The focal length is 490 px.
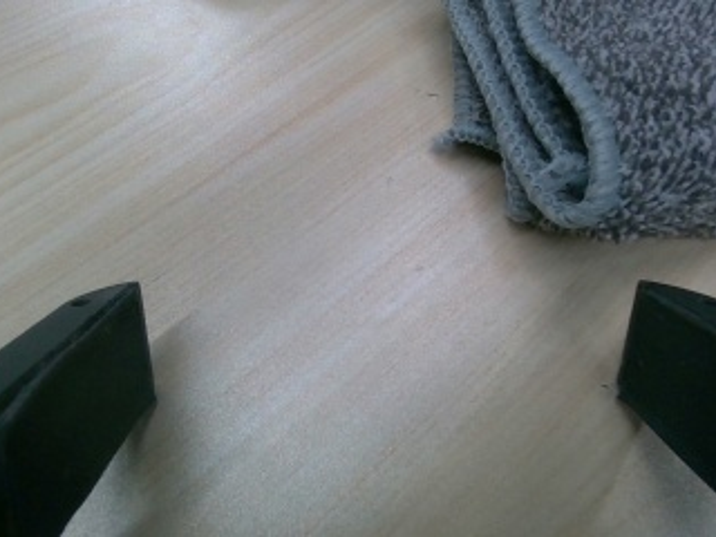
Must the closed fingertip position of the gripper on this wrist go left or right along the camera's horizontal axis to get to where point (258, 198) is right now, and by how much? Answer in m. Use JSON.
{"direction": "left", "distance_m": 0.029}

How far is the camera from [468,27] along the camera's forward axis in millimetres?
123

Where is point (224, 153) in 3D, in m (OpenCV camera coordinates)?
(-0.034, -0.029, 0.122)

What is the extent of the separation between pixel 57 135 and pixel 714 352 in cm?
14.6

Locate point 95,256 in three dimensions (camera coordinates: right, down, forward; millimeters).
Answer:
(-60, -3, 107)

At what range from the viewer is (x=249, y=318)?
4.05 inches

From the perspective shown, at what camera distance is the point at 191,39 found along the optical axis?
14.0cm

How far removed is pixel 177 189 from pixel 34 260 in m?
0.036

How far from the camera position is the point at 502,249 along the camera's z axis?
0.114 meters

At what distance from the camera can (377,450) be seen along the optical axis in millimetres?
93

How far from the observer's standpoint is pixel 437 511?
89mm

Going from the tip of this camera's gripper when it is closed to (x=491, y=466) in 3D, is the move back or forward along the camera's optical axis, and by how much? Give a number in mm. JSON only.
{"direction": "back", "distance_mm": 20}

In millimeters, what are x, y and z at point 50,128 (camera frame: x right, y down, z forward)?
(-81, -37, 122)

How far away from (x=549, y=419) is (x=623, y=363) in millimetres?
17

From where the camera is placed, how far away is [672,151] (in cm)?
9.6

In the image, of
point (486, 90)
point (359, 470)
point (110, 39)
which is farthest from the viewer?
point (110, 39)

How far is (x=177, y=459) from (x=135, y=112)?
0.294 ft

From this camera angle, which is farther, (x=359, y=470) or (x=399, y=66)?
(x=399, y=66)

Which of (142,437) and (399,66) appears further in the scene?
(399,66)

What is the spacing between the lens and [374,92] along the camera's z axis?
133 mm

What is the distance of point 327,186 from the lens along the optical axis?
0.389 feet

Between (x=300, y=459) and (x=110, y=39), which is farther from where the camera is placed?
(x=110, y=39)

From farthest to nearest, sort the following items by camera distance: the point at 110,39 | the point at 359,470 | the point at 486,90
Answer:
the point at 110,39 > the point at 486,90 > the point at 359,470

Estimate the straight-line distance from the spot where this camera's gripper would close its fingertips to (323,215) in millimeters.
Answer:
23

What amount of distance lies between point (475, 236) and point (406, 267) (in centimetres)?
1.9

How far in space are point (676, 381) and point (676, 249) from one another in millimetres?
52

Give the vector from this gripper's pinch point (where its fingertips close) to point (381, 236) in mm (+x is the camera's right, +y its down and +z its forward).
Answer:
(0, -14, 0)
